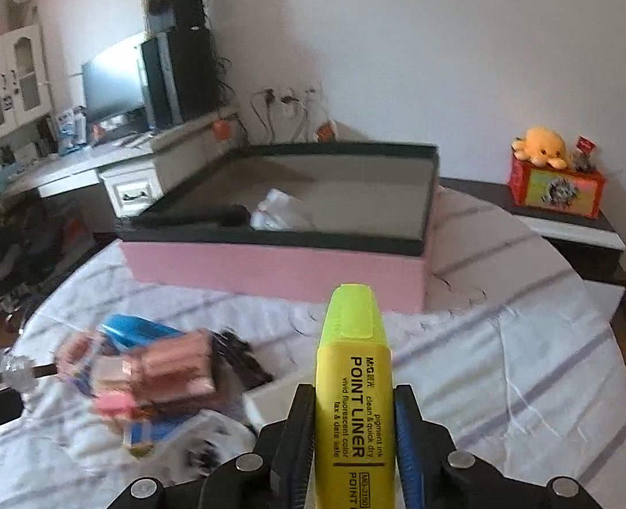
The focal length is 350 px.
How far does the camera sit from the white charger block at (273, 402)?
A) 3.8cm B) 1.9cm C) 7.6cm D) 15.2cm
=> D) 15.2cm
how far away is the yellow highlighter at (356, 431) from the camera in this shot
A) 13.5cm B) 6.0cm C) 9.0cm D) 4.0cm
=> C) 9.0cm
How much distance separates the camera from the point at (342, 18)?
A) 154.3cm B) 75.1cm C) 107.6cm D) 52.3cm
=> C) 107.6cm
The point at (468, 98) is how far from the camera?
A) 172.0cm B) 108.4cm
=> B) 108.4cm
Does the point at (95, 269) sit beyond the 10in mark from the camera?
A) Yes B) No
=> A) Yes
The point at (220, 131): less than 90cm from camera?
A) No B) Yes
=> A) No
